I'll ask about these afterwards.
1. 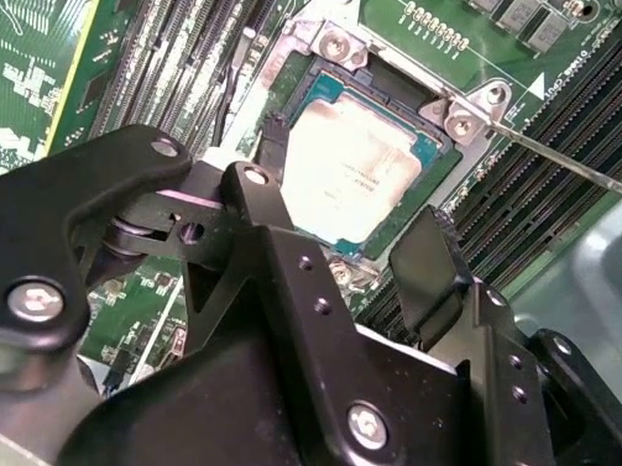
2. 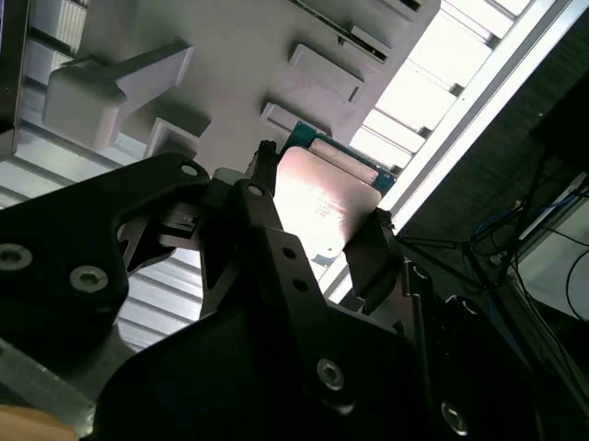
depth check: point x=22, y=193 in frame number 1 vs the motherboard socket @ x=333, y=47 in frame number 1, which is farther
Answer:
The motherboard socket @ x=333, y=47 in frame number 1.
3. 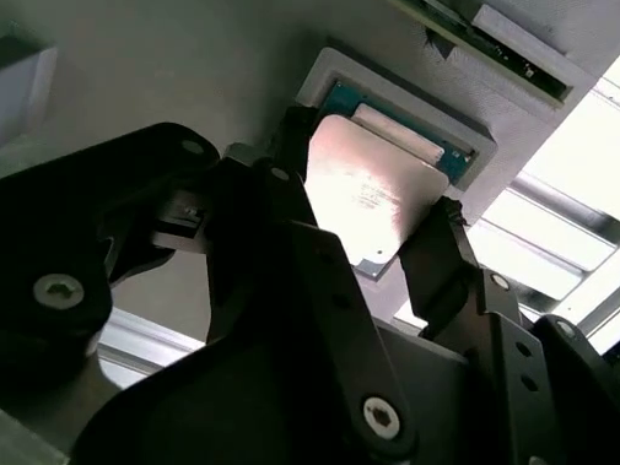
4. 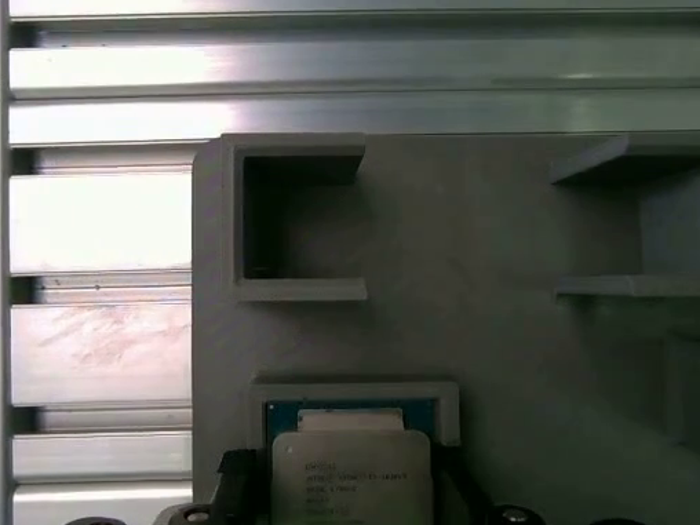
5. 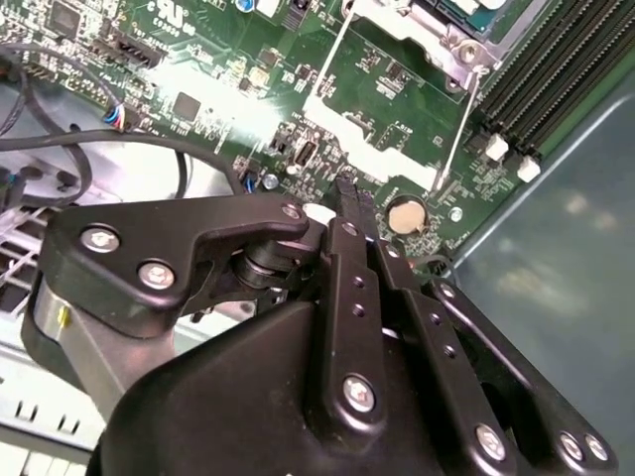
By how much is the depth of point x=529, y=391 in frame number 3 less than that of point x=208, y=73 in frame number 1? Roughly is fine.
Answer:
7 cm.
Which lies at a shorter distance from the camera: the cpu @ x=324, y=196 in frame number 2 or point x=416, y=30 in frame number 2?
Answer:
The cpu @ x=324, y=196 in frame number 2.
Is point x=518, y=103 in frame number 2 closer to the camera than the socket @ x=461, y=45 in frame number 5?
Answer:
No.
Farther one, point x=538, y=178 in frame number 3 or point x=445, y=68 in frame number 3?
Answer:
Point x=538, y=178 in frame number 3.
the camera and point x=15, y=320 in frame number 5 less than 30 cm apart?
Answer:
Yes.
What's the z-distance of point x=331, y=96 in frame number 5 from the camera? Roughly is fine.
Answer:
~18 cm.
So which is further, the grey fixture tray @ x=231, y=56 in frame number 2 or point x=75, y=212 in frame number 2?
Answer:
The grey fixture tray @ x=231, y=56 in frame number 2.
